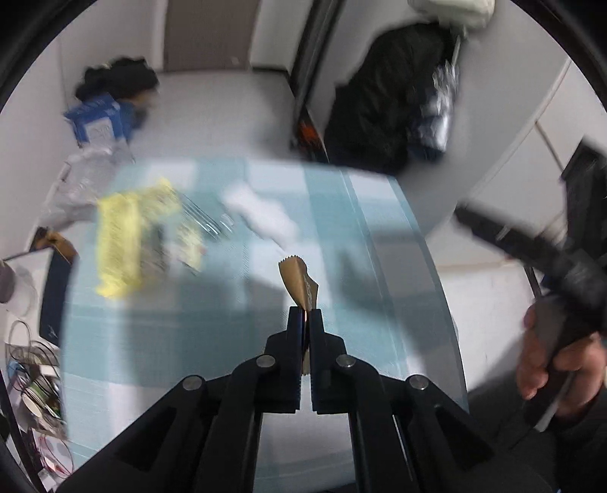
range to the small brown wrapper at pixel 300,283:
12 centimeters
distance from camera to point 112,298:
17 centimeters
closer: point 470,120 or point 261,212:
Point 261,212
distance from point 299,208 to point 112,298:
23 centimeters
